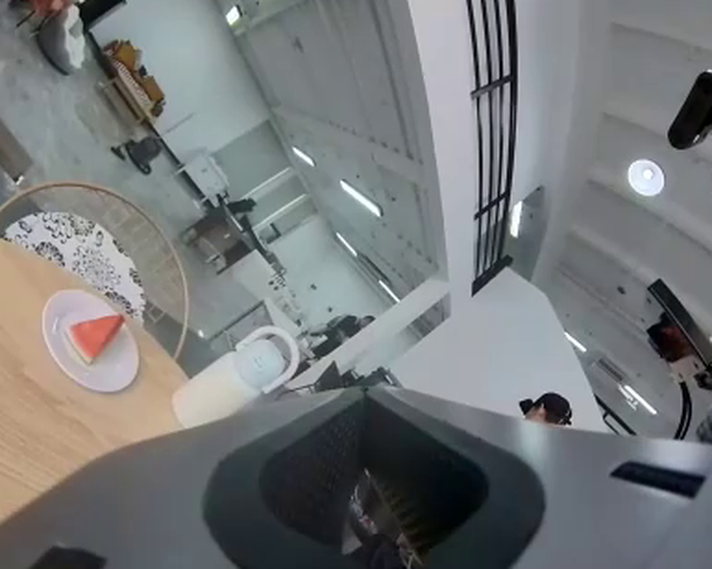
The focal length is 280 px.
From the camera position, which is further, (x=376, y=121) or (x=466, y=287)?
(x=466, y=287)

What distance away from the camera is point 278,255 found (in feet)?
19.41

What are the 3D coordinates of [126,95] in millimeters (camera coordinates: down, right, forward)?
(-2918, -3736, 3136)

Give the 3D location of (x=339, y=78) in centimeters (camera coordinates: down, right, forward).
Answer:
(-238.7, -21.0, 273.3)

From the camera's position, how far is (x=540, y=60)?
206.6 cm

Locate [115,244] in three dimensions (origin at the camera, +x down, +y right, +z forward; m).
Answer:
(-0.087, -0.618, 0.589)

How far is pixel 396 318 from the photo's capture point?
3262 mm

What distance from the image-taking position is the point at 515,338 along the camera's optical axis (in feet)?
11.57

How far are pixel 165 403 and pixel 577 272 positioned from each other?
22.531 feet

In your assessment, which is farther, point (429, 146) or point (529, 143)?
point (529, 143)

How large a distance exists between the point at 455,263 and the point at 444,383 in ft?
5.24

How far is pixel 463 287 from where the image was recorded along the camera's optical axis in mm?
3582

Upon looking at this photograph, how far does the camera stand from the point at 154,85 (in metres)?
3.87

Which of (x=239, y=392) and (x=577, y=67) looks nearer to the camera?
(x=239, y=392)

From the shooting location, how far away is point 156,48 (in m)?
3.50

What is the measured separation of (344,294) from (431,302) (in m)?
2.98

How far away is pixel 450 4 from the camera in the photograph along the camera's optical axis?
1220 mm

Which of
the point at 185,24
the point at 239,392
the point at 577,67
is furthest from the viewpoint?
the point at 185,24

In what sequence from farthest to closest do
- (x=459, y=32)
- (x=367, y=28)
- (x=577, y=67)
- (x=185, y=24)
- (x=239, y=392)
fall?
(x=185, y=24)
(x=577, y=67)
(x=367, y=28)
(x=459, y=32)
(x=239, y=392)

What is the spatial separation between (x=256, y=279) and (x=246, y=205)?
7.071 feet

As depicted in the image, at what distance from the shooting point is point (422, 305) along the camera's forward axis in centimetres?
325.9

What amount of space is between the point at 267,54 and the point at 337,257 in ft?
14.01

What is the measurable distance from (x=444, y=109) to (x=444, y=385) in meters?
3.17
